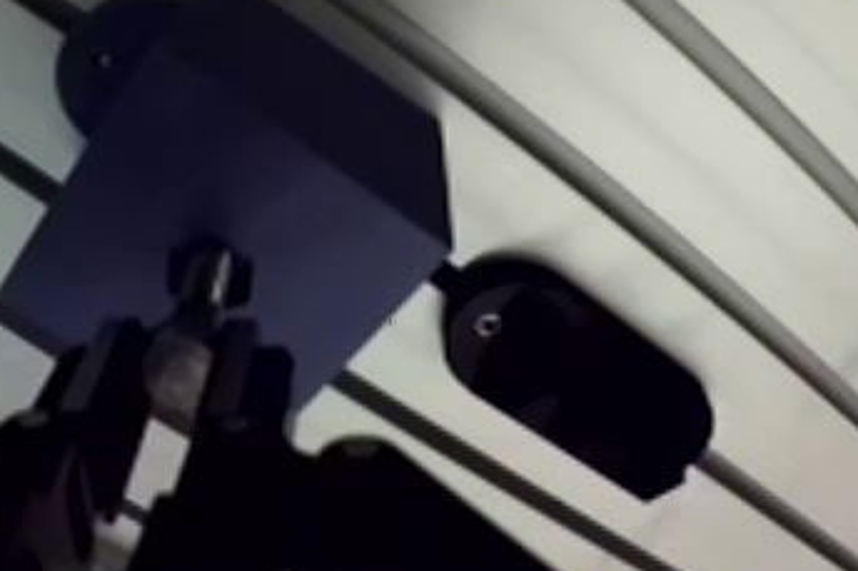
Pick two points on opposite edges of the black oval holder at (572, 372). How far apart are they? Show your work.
Real span ≈ 4.6 cm
Edges: (528, 428), (609, 307)
Apparent span = √((609 - 528)² + (428 - 307)²) = 146 px
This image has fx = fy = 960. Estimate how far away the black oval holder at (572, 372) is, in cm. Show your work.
Distance = focal length · real span / apparent span = 960 · 4.6 / 146 = 30.2 cm
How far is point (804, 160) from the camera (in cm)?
26.5
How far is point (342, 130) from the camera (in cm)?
20.8
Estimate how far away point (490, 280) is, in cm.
27.7
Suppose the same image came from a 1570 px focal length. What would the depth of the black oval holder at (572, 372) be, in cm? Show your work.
Distance = focal length · real span / apparent span = 1570 · 4.6 / 146 = 49.5 cm
